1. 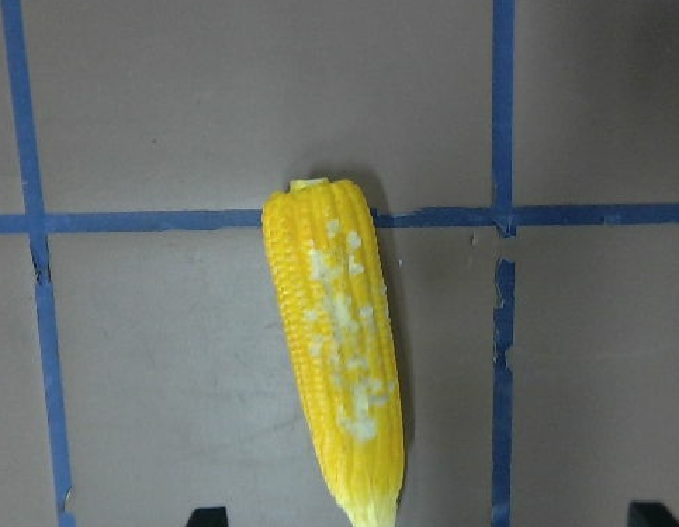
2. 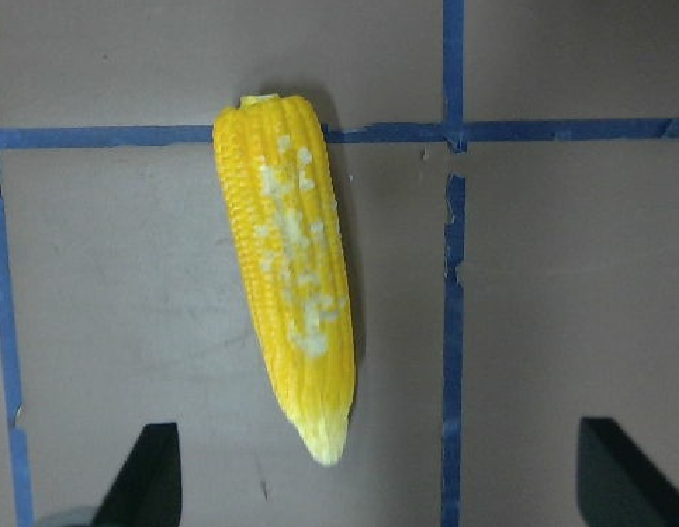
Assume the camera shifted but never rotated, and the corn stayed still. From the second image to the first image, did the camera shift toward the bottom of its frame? No
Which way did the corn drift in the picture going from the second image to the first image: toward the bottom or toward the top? Toward the bottom
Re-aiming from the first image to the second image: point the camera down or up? Down
